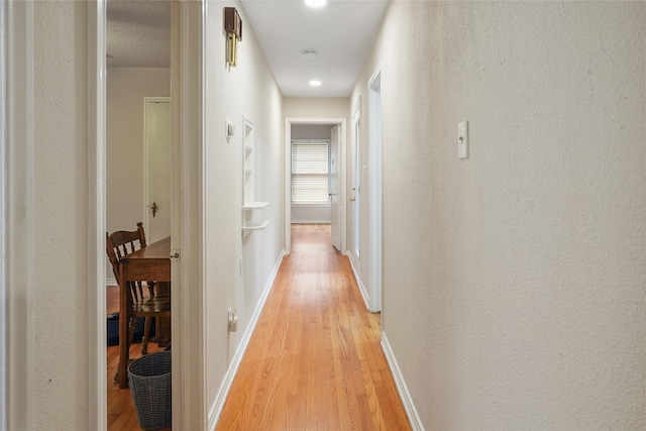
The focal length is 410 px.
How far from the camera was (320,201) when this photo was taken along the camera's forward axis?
10656 millimetres

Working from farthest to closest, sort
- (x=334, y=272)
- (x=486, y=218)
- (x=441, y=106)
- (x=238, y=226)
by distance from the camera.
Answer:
1. (x=334, y=272)
2. (x=238, y=226)
3. (x=441, y=106)
4. (x=486, y=218)

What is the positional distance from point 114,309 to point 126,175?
148 cm

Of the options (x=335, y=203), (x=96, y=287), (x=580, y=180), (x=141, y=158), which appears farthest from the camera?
(x=335, y=203)

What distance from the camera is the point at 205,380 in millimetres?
1786

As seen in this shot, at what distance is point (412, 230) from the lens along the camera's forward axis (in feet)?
6.48

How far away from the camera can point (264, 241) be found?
13.3ft

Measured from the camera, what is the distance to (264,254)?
13.2ft

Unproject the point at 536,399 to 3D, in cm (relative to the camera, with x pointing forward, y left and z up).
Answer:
(84, -43, -37)

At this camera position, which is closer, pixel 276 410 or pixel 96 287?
pixel 96 287

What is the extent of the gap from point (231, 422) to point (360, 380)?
78cm

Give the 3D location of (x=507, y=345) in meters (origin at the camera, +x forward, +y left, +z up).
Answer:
(0.97, -0.43, -0.30)

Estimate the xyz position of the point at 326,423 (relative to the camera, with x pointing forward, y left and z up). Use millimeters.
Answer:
(1955, -17, -980)

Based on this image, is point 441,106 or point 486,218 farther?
point 441,106

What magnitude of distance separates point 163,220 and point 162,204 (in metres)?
0.17

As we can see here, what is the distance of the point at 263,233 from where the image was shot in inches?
156

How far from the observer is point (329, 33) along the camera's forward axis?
3326 millimetres

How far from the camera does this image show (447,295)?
1.42 m

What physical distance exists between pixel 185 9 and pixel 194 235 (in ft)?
3.05

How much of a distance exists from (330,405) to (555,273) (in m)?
1.65

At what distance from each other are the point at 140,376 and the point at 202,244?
657 mm

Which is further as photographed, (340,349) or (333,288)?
(333,288)

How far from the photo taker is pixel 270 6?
2807mm
